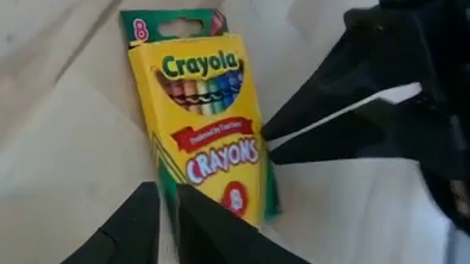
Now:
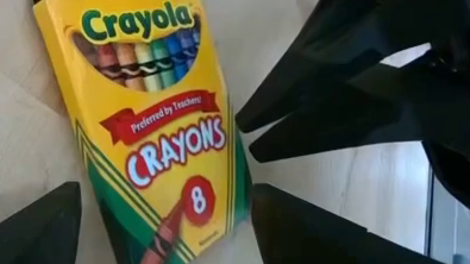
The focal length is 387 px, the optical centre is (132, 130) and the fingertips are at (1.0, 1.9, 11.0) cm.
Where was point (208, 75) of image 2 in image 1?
[248, 106]
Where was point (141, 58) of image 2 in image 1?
[200, 91]
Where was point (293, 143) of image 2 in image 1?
[305, 151]
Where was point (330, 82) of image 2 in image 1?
[334, 108]
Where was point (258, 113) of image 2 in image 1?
[279, 126]
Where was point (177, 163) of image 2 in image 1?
[221, 170]
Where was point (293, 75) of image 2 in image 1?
[307, 100]
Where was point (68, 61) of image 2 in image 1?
[152, 91]
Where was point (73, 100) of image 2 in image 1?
[153, 118]
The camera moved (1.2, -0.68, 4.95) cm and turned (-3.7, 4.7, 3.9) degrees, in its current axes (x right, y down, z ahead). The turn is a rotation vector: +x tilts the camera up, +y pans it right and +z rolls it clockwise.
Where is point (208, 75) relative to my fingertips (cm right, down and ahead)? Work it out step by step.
Match in image 1: (248, 106)
Lens distortion: small
Without the rotation = (248, 106) rotated by (3.7, -4.7, -3.9) degrees = (212, 75)
Shift in x = 212 - 208 = 4 px, too small to triangulate
Depth: about 15.0 cm
Right of the camera = (x - centre x) * depth / focal length = (208 - 132) * 15.0 / 387 = 2.9 cm
Down from the camera = (y - centre y) * depth / focal length = (75 - 130) * 15.0 / 387 = -2.1 cm
From the fingertips = (right, down, depth) - fingertips = (2.9, -2.1, 15.0) - (1.0, 1.9, 11.0) = (1.9, -4.0, 4.0) cm
Between the fingers? no
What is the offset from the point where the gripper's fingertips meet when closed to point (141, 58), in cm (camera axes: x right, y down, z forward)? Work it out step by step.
Match in image 1: (200, 91)
Lens distortion: small
Without the rotation = (200, 91) rotated by (3.7, -4.7, -3.9) degrees = (164, 63)
Shift in x = 164 - 141 = 23 px
Pixels from centre = 164 - 132 = 32 px
Depth = (focal length * move right - pixels from centre * move ahead) / shift = (387 * 1.2 - 32 * 4.95) / 23 = (464.4 - 158.4) / 23 = 306 / 23 = 13.3 cm
Right of the camera = (x - centre x) * depth / focal length = (141 - 132) * 13.3 / 387 = 0.3 cm
Down from the camera = (y - centre y) * depth / focal length = (58 - 130) * 13.3 / 387 = -2.5 cm
From the fingertips = (right, down, depth) - fingertips = (0.3, -2.5, 13.3) - (1.0, 1.9, 11.0) = (-0.7, -4.4, 2.3) cm
Between the fingers? no
